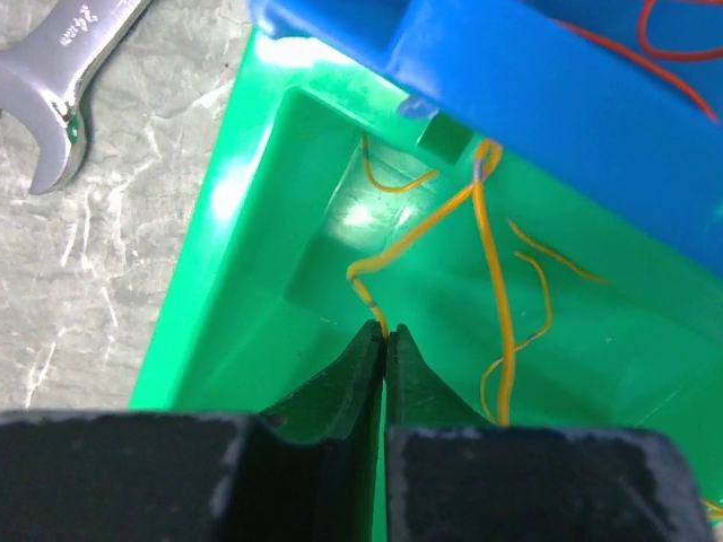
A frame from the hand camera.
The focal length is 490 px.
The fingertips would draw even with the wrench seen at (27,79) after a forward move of 0.073 m.
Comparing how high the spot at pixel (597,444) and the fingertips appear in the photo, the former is lower.
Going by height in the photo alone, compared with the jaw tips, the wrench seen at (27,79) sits higher.
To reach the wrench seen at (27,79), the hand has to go left.
